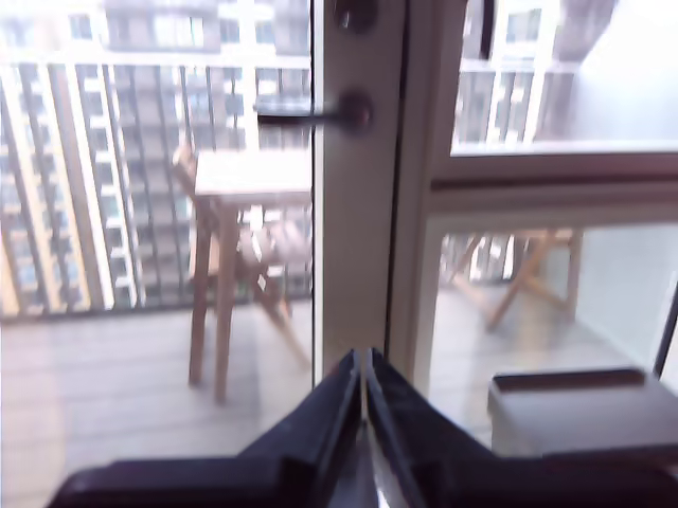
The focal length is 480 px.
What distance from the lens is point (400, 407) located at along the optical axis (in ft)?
0.32

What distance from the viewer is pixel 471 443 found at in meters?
0.08

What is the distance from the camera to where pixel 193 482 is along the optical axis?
2.14 inches

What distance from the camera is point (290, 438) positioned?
0.09 m

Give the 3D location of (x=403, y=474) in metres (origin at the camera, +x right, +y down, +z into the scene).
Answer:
(0.009, 0.035, 0.080)

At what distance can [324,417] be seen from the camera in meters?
0.09

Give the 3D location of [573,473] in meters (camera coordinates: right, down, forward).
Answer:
(0.025, 0.024, 0.055)

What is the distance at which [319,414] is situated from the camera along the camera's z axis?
93mm

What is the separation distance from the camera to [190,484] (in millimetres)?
54

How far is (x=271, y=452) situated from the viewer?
0.265 ft

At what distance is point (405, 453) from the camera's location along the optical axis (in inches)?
3.15
